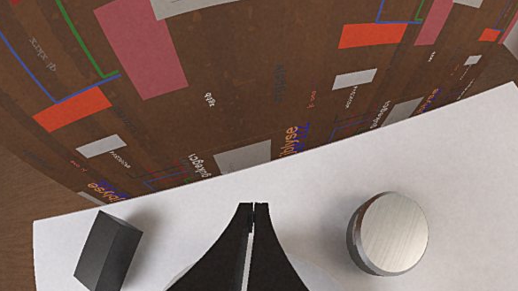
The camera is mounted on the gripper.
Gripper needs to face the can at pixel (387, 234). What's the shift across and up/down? right by 12 cm and down by 5 cm
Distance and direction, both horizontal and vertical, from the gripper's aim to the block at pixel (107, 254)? left by 14 cm and down by 6 cm
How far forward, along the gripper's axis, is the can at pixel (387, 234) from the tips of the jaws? 3 cm
